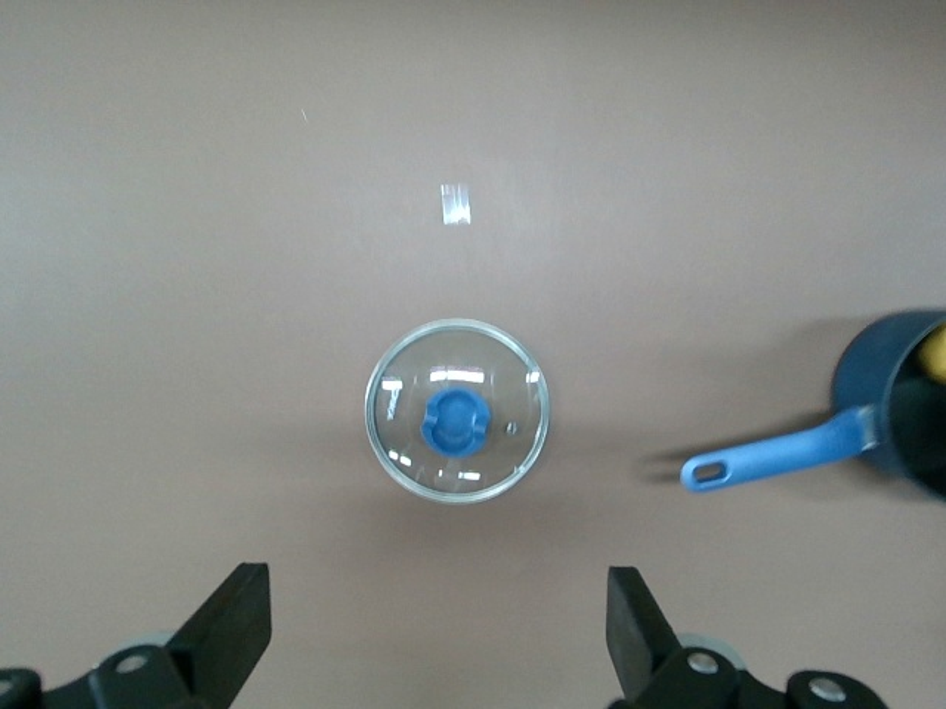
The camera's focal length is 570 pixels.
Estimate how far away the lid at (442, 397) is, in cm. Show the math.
Physical span ≈ 17.4 cm
Edge pixels: (392, 347), (521, 476)
Span in the image = √((521 − 392)² + (476 − 347)²) = 182 px
Depth = focal length × physical span / span in the image = 570 × 17.4 / 182 = 54.5 cm
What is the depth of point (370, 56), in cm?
50.5
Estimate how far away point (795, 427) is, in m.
0.55
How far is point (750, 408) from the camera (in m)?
0.55
